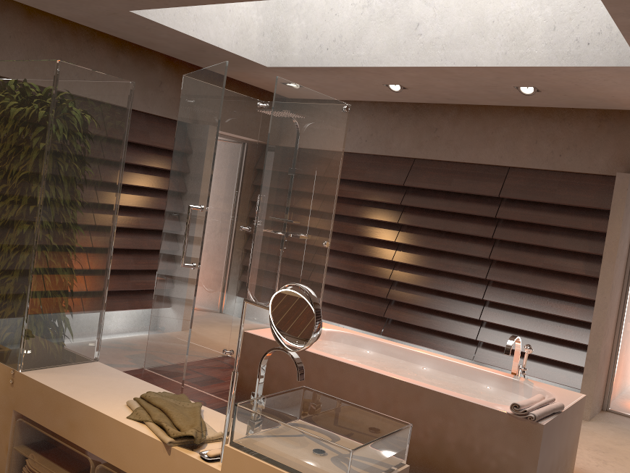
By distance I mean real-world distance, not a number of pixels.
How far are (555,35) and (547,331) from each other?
2582 mm

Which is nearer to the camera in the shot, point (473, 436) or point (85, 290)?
point (85, 290)

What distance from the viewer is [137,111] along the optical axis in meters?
5.86

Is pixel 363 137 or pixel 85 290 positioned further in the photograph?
pixel 363 137

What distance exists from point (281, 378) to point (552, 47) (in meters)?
2.74

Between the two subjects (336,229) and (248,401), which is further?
(336,229)

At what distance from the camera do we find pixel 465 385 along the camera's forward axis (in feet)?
13.2

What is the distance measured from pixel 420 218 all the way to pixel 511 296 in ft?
3.81

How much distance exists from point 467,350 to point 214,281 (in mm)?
2424

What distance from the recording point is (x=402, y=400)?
360cm

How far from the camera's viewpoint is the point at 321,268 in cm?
495

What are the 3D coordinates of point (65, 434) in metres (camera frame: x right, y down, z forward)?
(-0.89, 0.70, 2.31)

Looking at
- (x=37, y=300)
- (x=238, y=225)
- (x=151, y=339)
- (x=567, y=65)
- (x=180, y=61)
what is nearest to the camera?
(x=37, y=300)

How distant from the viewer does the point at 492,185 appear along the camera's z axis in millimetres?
5877

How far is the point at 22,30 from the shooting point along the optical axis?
15.8 ft

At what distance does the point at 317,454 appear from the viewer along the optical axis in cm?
169

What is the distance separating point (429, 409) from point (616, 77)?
245cm

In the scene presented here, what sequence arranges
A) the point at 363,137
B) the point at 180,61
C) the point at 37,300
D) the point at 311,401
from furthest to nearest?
1. the point at 363,137
2. the point at 180,61
3. the point at 37,300
4. the point at 311,401

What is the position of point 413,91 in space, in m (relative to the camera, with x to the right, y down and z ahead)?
(0.86, -1.27, 5.60)

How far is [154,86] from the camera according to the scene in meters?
5.86

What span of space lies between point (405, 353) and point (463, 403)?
111 centimetres

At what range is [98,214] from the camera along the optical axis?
8.74 ft

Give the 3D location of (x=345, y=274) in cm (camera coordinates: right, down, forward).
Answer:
(32, 40, 680)
